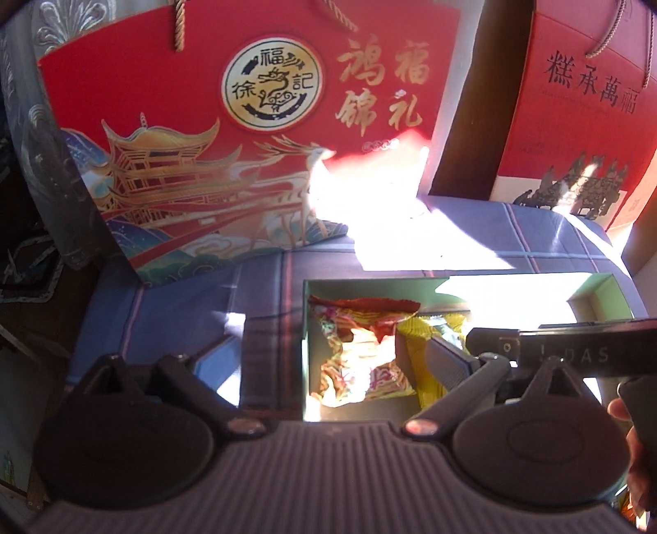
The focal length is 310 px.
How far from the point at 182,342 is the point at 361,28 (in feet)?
0.98

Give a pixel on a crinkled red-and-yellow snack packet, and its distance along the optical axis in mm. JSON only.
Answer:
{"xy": [361, 353], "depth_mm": 198}

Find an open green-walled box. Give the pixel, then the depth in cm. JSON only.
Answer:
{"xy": [370, 286], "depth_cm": 23.3}

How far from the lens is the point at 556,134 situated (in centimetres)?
30.7

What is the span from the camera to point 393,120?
24.3 centimetres

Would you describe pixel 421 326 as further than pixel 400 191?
No

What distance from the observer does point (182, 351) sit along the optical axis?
0.806ft

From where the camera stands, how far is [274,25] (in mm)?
148

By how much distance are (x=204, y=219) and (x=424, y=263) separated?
0.23 metres

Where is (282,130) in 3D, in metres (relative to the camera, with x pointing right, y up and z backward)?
(-0.037, 0.101, -0.214)

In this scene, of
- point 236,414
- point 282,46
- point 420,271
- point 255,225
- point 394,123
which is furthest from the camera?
point 420,271

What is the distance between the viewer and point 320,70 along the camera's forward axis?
0.609 ft

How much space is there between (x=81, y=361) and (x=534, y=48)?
0.60 meters

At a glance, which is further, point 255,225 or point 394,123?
point 255,225

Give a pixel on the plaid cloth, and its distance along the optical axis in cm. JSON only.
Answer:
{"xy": [493, 242], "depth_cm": 35.1}

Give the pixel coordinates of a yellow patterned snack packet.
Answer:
(423, 333)

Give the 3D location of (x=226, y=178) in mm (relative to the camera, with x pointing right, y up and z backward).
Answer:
(-85, 68, -229)

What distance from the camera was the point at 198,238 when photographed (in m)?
0.27

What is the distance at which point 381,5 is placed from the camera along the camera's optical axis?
155mm

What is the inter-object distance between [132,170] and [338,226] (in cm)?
21.4

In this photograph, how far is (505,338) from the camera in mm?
145
